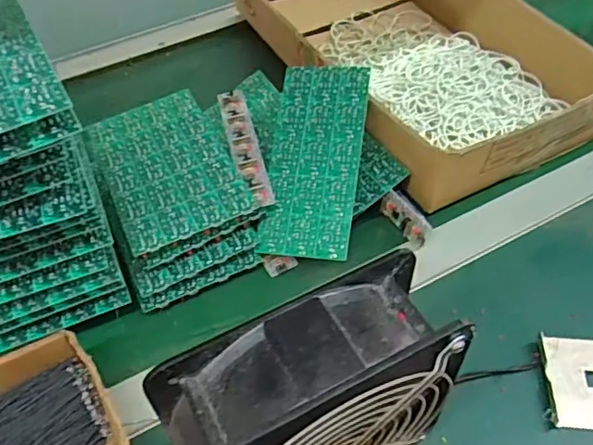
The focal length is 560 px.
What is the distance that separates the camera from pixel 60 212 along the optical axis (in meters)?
0.351

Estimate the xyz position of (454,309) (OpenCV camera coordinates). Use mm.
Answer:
(123, 67, 437)

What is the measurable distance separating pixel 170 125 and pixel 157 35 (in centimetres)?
27.5

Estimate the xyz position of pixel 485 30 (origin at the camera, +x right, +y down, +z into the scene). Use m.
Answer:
(0.230, -0.234, 0.685)

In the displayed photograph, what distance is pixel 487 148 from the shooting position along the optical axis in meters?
0.476

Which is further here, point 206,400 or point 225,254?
point 225,254

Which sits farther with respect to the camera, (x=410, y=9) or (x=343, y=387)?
(x=410, y=9)

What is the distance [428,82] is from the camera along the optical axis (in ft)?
2.019

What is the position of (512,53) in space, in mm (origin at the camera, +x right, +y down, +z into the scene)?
(253, -198, 660)

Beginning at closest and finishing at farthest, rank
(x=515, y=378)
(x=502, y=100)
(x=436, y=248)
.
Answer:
1. (x=515, y=378)
2. (x=502, y=100)
3. (x=436, y=248)

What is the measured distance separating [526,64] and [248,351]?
543 mm

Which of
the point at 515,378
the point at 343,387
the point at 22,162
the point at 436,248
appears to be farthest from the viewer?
the point at 436,248

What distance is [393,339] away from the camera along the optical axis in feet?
0.865

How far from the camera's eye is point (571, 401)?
15.30 inches

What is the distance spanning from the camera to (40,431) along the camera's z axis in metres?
0.365

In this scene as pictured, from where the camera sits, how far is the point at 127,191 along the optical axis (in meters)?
0.474

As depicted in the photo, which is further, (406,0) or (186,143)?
(406,0)

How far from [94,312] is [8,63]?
0.635ft

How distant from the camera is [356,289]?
0.285 metres

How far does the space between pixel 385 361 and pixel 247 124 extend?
351mm

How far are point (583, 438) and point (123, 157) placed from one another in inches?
16.53

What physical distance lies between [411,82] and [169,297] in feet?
1.173

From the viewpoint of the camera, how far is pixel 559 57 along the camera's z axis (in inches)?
23.98
